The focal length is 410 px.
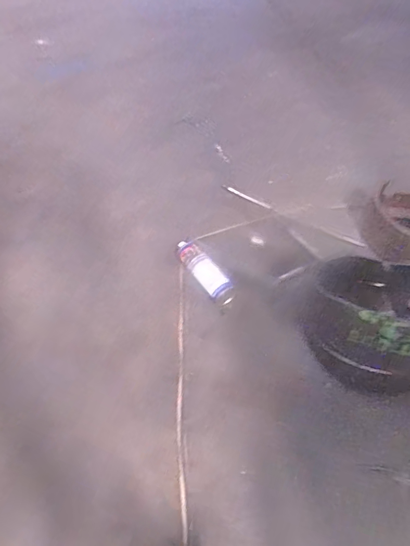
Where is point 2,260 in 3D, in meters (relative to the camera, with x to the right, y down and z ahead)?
(-0.757, -0.048, 1.530)

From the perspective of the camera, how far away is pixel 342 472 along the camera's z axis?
2.639ft

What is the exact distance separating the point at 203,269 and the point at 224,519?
55.8cm

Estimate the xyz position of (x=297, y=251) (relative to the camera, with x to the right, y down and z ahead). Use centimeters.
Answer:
(33.5, -7.6, 147.4)

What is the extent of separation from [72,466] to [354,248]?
0.978 m

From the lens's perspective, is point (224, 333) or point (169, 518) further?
point (224, 333)

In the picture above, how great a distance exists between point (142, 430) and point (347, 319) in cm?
49.1

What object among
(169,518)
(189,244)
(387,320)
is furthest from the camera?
(189,244)

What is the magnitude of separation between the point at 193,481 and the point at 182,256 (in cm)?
54.4

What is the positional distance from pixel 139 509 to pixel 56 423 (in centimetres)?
23.7

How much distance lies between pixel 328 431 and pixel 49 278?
1047 mm

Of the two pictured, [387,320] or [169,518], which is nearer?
[169,518]

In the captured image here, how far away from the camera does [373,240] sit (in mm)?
1198

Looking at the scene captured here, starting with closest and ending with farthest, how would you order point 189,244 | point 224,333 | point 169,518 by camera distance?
point 169,518
point 224,333
point 189,244

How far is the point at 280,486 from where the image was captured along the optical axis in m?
0.760

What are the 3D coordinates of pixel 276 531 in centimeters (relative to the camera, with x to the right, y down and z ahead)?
(12.9, 46.8, 73.8)

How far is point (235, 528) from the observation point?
0.737 meters

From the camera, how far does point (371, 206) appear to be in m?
1.157

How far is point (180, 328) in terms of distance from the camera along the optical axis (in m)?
0.988

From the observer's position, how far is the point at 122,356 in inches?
38.10

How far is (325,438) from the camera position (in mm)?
831

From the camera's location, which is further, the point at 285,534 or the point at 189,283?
the point at 189,283

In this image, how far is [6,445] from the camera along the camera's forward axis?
0.770 m
